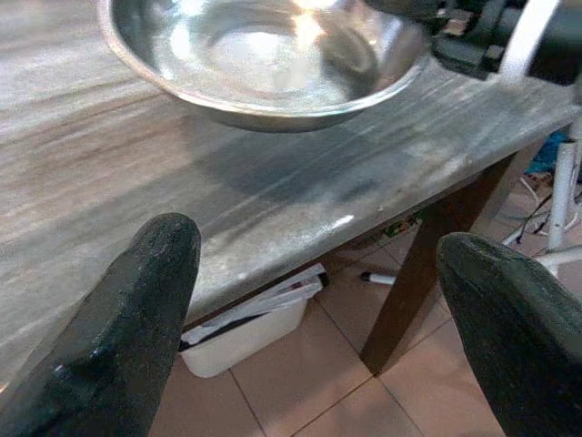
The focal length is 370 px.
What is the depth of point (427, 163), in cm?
23.5
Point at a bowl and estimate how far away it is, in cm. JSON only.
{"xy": [273, 55], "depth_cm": 23.1}
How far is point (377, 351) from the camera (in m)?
0.787
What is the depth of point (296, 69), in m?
0.228
